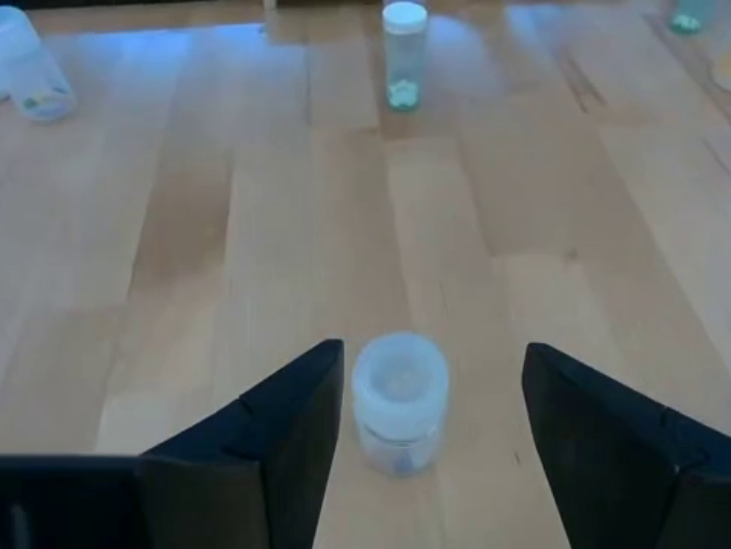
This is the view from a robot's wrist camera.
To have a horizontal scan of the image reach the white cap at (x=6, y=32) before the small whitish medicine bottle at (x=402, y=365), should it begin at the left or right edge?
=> Left.
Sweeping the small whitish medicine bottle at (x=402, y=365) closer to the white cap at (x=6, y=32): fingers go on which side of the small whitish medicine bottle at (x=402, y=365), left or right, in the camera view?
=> Right.
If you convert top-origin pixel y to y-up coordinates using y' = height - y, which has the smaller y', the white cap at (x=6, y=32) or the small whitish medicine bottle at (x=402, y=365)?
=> The small whitish medicine bottle.
